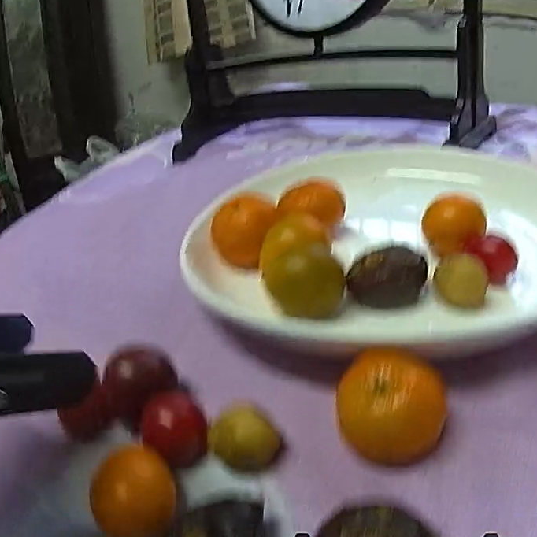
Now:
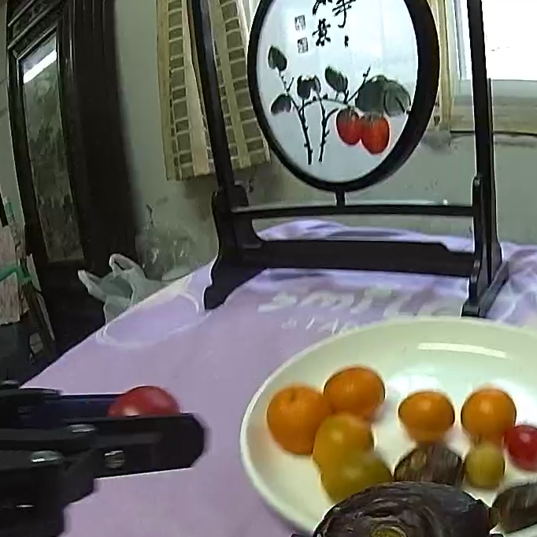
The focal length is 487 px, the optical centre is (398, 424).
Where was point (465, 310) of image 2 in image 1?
[444, 147]
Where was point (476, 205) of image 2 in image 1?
[461, 50]
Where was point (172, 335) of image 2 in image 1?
[133, 185]
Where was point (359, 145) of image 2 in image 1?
out of view
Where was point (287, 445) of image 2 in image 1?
[232, 260]
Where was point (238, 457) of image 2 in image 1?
[182, 279]
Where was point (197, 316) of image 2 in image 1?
[163, 170]
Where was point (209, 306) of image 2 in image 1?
[177, 161]
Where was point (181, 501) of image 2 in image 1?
[116, 326]
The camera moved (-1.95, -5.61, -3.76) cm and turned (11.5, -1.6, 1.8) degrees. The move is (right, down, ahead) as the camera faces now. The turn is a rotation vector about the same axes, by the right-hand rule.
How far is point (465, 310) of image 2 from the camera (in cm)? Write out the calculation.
Same point in image 1: (444, 147)
Lens distortion: too large to triangulate
Depth ≈ 46.7 cm
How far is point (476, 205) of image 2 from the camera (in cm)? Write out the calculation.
Same point in image 1: (461, 50)
Lens distortion: too large to triangulate
Depth ≈ 44.4 cm
